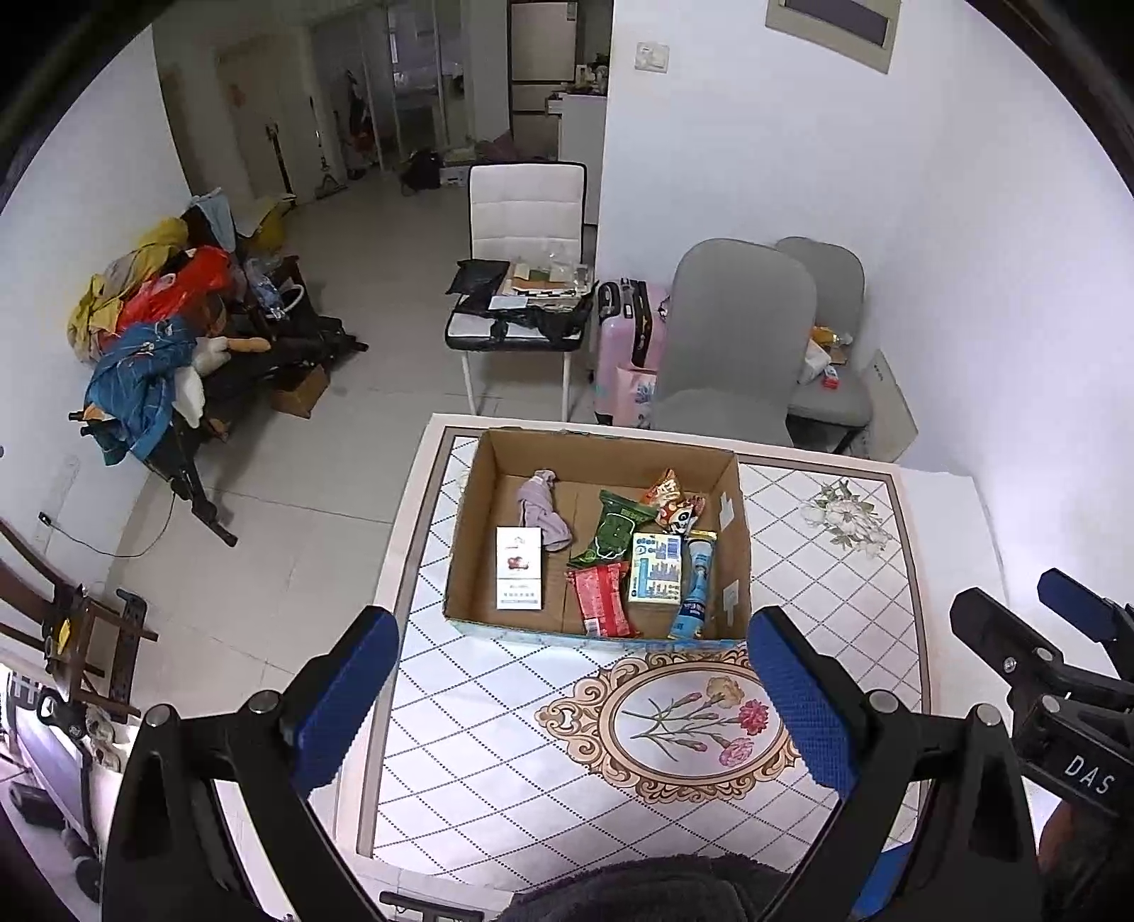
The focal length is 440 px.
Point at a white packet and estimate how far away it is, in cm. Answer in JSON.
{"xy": [519, 567], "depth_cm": 52.9}
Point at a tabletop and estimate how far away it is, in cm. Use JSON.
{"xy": [837, 611], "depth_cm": 53.4}
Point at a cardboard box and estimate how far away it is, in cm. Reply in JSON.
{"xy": [467, 497], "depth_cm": 50.0}
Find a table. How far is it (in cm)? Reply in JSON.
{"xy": [495, 779], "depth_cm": 42.3}
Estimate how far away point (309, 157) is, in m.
2.801
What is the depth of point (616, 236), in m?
1.240
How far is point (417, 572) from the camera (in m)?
0.560
